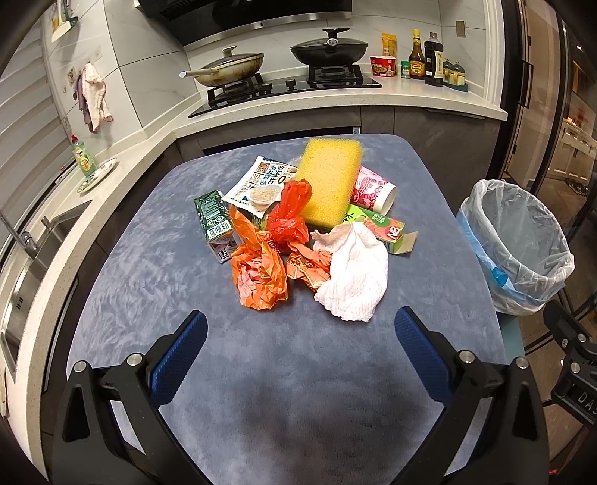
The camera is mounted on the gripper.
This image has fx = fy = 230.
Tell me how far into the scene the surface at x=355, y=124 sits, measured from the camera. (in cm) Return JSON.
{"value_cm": 68.5}
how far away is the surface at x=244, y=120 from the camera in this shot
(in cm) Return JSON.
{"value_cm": 68.4}
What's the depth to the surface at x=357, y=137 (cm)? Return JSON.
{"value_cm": 50.8}
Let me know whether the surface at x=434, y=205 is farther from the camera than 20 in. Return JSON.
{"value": false}
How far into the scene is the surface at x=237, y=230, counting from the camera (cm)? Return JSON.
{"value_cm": 24.2}
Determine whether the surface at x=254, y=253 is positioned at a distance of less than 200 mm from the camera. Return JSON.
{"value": false}
